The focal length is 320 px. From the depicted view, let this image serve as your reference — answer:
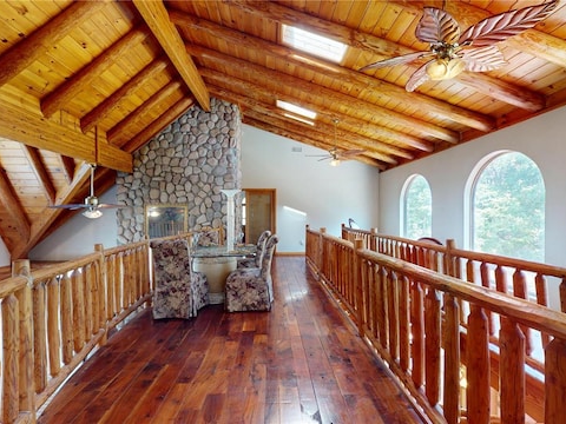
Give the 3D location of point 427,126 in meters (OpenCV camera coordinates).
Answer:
(2.54, -1.51, 5.57)

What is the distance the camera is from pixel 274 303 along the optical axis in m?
4.12

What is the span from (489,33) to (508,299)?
183cm

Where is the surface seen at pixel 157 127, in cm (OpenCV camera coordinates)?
(-278, -187, 696)

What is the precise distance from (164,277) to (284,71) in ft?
11.7

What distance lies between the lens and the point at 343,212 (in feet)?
31.5

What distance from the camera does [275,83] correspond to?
5226mm

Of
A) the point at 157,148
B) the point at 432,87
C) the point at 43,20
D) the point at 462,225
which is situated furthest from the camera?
the point at 157,148

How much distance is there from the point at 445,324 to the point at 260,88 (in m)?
5.28

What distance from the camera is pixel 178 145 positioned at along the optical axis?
24.1 feet

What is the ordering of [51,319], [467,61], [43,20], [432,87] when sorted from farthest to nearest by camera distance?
[432,87]
[43,20]
[467,61]
[51,319]

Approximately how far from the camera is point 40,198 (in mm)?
6472

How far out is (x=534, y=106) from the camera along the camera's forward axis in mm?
3882

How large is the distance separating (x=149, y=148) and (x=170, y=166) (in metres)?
0.64

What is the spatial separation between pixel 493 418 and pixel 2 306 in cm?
357

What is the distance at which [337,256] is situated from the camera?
4050 millimetres

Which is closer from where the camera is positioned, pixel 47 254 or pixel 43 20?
pixel 43 20

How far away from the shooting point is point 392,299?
210 centimetres

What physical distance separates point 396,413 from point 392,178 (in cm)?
773

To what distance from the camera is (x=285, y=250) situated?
948cm

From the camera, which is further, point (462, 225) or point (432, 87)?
point (462, 225)

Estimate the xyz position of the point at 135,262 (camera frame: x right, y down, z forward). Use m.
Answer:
(-1.70, 0.58, 3.62)

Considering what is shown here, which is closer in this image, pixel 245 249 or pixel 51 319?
pixel 51 319
